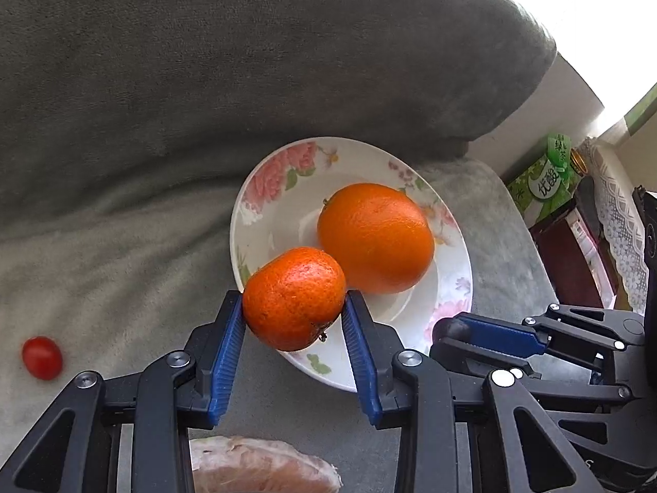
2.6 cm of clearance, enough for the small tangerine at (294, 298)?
no
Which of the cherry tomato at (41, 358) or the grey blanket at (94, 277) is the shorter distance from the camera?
the cherry tomato
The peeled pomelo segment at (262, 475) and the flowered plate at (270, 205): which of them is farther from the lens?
the flowered plate
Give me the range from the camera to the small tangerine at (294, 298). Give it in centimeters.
10.0 cm
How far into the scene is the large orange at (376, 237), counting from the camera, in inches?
6.6 in
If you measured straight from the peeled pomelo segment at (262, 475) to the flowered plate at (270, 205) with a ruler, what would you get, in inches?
6.3 in
